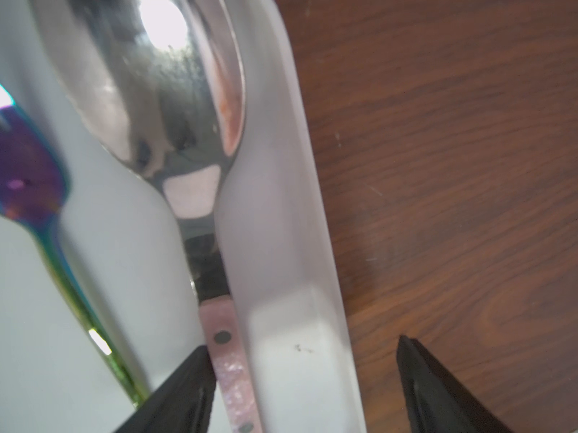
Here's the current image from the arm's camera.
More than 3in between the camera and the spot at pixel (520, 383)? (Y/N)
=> Y
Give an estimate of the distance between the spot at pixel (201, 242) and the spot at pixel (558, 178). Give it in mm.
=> 160mm
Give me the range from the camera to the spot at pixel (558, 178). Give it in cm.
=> 11.1cm
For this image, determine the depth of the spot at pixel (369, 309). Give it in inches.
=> 4.5in
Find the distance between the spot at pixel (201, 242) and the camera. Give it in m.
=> 0.080m
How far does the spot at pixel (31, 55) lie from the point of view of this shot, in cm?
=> 6.7cm
